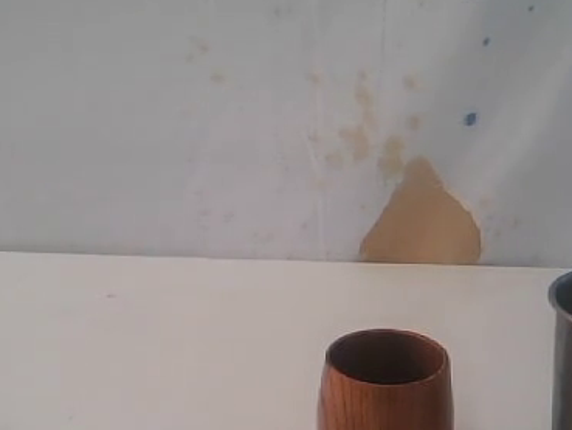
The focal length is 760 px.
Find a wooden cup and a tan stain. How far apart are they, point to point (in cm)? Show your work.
Wooden cup: pixel (385, 402), depth ~ 39.3 cm
Tan stain: pixel (423, 224), depth ~ 68.3 cm
Difference across the image ~ 15.1 cm
Depth difference = 68.3 - 39.3 = 29.0 cm
Total distance = sqrt(difference across the image**2 + depth difference**2) = sqrt(15.1**2 + 29.0**2) = 32.7 cm
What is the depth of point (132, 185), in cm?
70.5
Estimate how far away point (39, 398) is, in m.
0.518
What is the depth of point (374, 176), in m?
0.668
